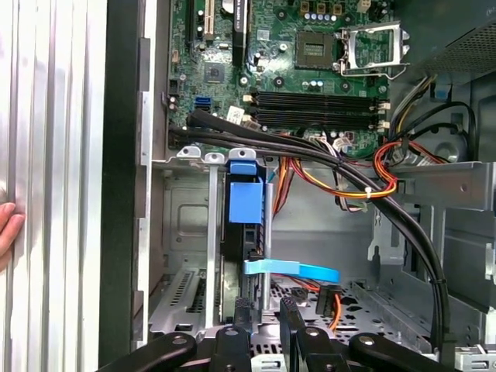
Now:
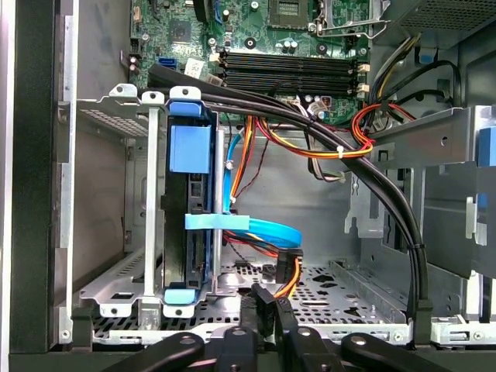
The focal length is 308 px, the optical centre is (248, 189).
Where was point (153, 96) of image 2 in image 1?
[214, 157]
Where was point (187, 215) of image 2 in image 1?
[246, 262]
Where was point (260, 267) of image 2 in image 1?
[288, 289]
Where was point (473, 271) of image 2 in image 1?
[491, 307]
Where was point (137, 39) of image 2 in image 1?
[176, 80]
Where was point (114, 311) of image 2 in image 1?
hidden
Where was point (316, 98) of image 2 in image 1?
[340, 133]
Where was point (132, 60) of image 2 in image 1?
[172, 99]
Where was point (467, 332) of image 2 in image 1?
[487, 362]
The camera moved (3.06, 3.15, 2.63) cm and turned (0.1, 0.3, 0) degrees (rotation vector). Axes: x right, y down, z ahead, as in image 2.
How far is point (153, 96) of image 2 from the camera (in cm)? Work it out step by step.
Match in image 1: (214, 157)
Lens distortion: small
With the camera's turn undone = (214, 157) rotated by (-0.1, -0.3, 0) degrees = (212, 158)
Disparity in y = 158 - 96 = 62 px
Pixels from centre = 158 - 189 = -31 px
Depth = (focal length × move down - pixels from centre × move ahead) / disparity = (308 × 3.15 - (-31) × 2.63) / 62 = (970.2 - (-81.53)) / 62 = 1051.73 / 62 = 17.0 cm
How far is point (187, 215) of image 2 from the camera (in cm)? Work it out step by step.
Match in image 1: (246, 262)
Lens distortion: small
With the camera's turn undone = (246, 262) rotated by (-0.1, -0.3, 0) degrees = (244, 263)
Disparity in x = 244 - 187 = 57 px
Pixels from centre = 244 - 248 = -4 px
Depth = (focal length × move right - pixels from centre × move ahead) / disparity = (308 × 3.06 - (-4) × 2.63) / 57 = (942.48 - (-10.52)) / 57 = 953 / 57 = 16.7 cm
